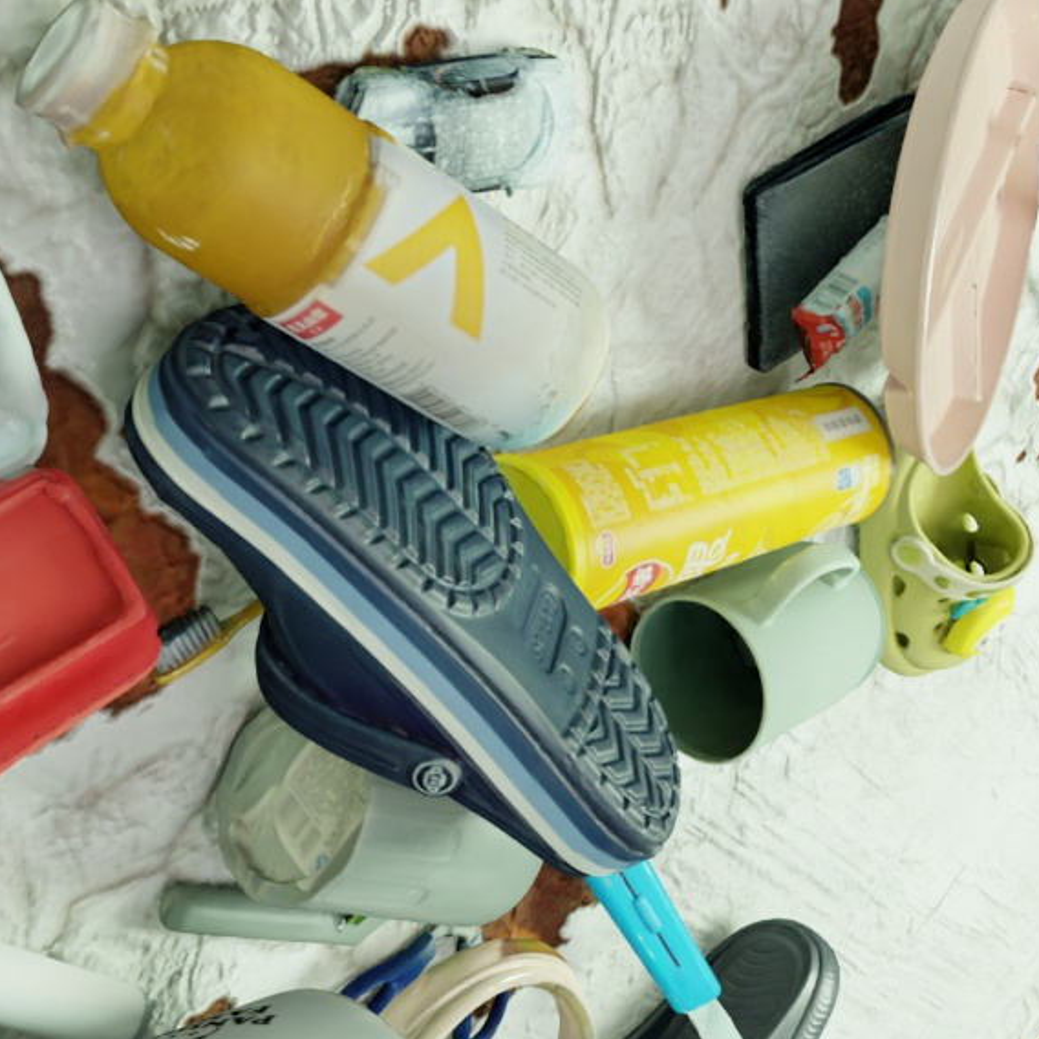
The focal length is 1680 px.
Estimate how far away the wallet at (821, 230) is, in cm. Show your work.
Opposite edges: (913, 92), (746, 354)
True size across the view ≈ 14.3 cm
Size in pixels = √((913 - 746)² + (354 - 92)²) = 311 px
Depth = focal length × true size / size in pixels = 1680 × 14.3 / 311 = 77.2 cm
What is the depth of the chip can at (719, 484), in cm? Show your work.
Opposite edges: (539, 534), (893, 456)
True size across the view ≈ 15.6 cm
Size in pixels = √((893 - 539)² + (534 - 456)²) = 362 px
Depth = focal length × true size / size in pixels = 1680 × 15.6 / 362 = 72.4 cm
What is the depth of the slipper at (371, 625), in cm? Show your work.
Opposite edges: (208, 312), (598, 875)
True size across the view ≈ 23.7 cm
Size in pixels = √((598 - 208)² + (875 - 312)²) = 685 px
Depth = focal length × true size / size in pixels = 1680 × 23.7 / 685 = 58.1 cm
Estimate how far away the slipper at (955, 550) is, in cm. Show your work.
Opposite edges: (902, 452), (903, 676)
True size across the view ≈ 12.2 cm
Size in pixels = √((903 - 902)² + (676 - 452)²) = 224 px
Depth = focal length × true size / size in pixels = 1680 × 12.2 / 224 = 91.5 cm
